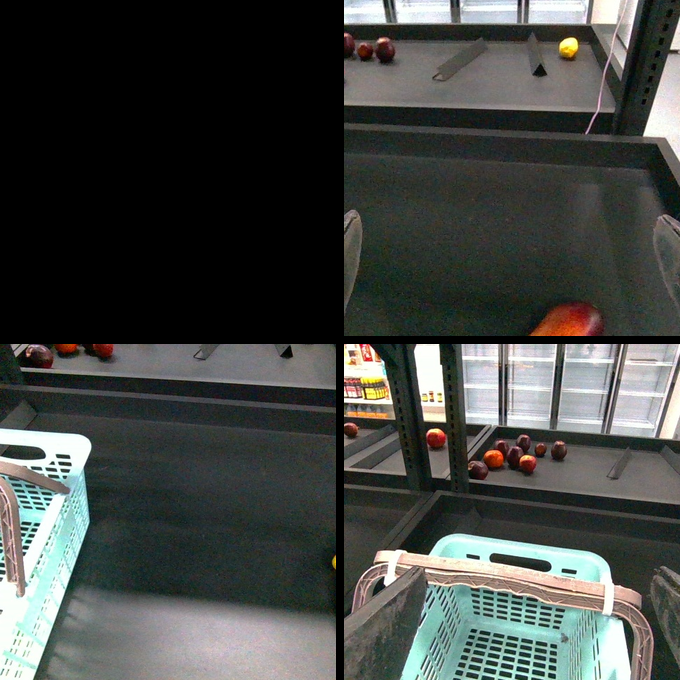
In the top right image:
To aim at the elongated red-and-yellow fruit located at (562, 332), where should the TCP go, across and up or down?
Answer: right by 3.7 in; down by 13.6 in
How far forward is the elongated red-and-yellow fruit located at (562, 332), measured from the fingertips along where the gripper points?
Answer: 7.3 in
